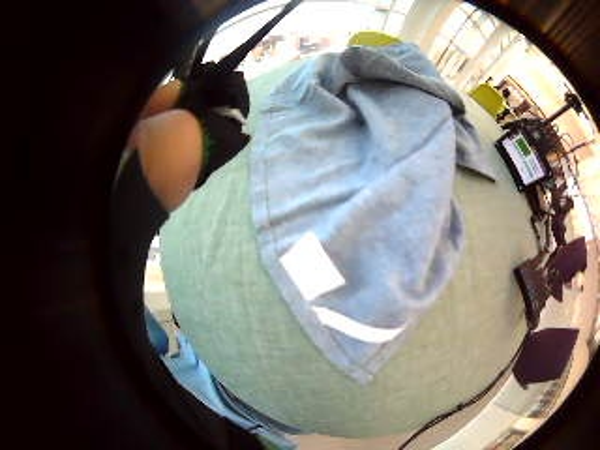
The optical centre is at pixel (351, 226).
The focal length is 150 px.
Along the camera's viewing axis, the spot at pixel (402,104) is thirteen centimetres out.
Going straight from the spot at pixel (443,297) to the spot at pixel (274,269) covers fifteen centimetres.
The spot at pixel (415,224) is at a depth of ten centimetres.
